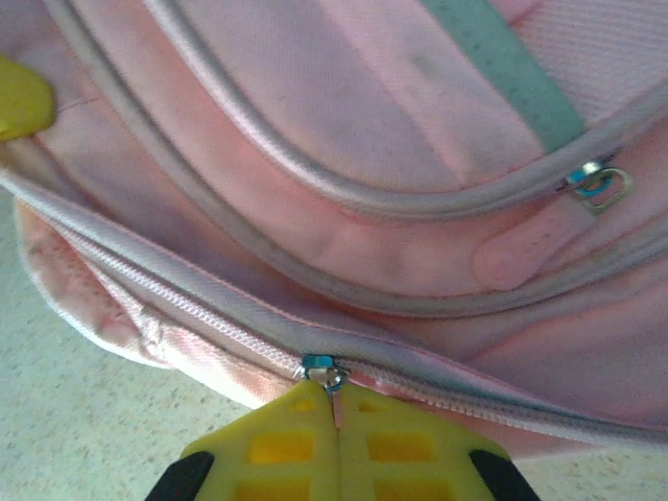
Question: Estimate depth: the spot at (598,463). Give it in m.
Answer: Around 0.157 m.

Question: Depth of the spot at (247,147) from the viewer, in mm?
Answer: Around 123 mm.

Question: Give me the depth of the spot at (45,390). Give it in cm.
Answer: Around 27.3 cm.

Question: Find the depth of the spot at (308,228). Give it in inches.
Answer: Around 4.8 in.

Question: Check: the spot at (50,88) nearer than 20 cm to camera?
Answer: Yes.

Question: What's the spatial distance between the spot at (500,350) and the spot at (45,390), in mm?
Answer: Around 297 mm.

